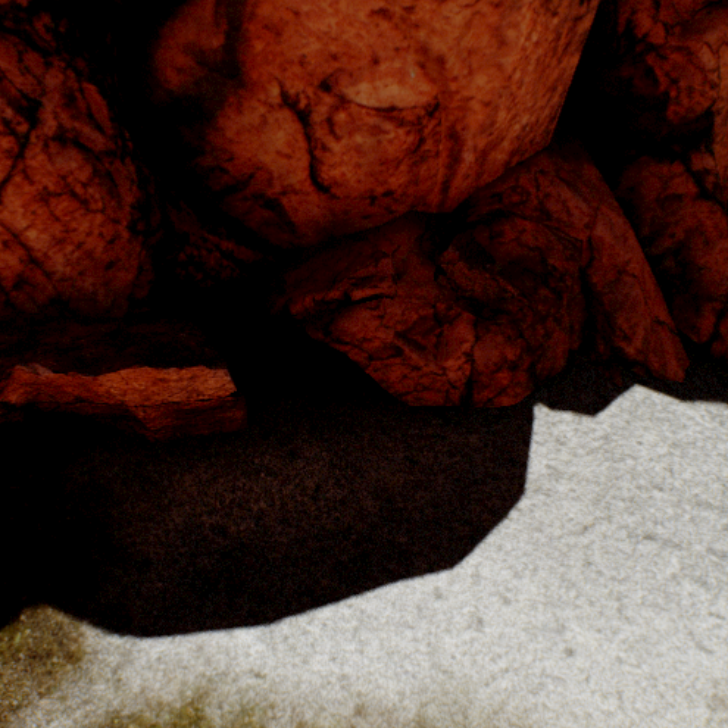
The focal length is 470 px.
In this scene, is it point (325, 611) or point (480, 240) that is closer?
point (325, 611)

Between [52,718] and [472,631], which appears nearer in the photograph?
[52,718]

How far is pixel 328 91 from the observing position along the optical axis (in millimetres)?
12889

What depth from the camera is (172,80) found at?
506 inches

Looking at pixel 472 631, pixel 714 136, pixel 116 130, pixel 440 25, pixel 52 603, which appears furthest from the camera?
pixel 714 136

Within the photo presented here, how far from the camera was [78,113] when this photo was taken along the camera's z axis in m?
10.6

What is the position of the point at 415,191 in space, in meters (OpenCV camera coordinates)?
(1.47, -4.97, 14.30)

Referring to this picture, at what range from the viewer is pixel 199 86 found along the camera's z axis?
13.0 m

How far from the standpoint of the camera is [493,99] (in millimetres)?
13296

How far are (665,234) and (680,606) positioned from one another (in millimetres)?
13305

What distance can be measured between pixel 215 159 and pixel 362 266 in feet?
18.7

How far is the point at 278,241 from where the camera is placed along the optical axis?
14828 mm

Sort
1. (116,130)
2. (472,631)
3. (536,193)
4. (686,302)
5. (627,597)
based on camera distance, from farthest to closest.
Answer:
(686,302)
(536,193)
(116,130)
(627,597)
(472,631)

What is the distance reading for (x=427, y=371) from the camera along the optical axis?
37.1ft

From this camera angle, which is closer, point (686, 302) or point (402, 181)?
point (402, 181)

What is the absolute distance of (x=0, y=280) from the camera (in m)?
10.4

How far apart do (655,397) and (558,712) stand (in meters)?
9.36

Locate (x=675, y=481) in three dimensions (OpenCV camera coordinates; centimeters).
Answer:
(728, 280, 1118)

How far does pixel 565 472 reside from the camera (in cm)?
1060

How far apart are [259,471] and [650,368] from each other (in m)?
11.6

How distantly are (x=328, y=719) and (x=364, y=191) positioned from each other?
1271cm

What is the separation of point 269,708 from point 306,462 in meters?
4.38

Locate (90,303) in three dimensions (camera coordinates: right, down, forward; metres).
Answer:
(-6.57, -1.41, 11.14)
